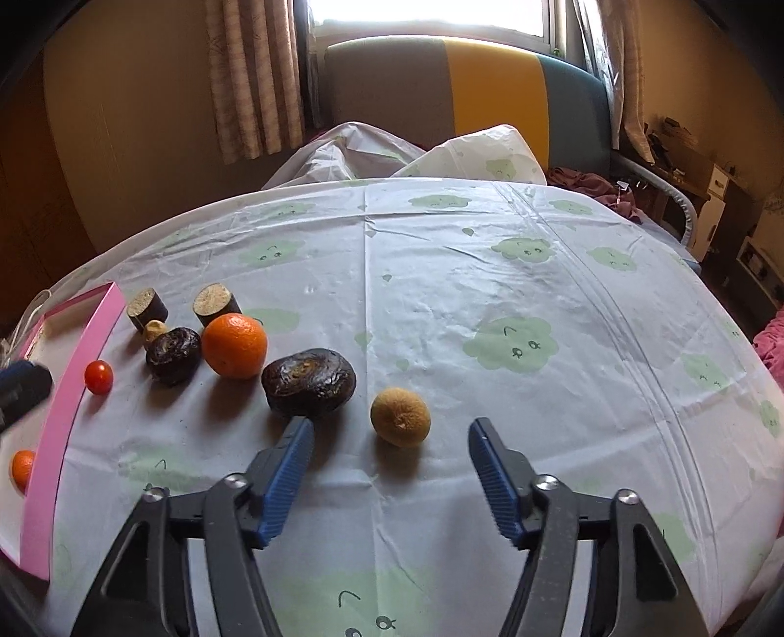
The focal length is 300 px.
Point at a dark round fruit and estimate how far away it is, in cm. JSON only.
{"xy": [308, 383], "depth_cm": 12.9}
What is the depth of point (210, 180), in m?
0.96
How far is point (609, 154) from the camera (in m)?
0.82
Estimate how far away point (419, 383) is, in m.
0.16
